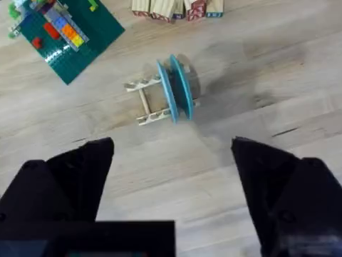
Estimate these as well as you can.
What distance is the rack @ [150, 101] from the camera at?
That's 51.1 cm.
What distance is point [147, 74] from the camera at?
That's 50.6 cm.
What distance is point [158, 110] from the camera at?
That's 50.9 cm.
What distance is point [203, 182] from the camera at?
That's 51.9 cm.
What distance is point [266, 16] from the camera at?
That's 47.6 cm.
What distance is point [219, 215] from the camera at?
That's 52.4 cm.
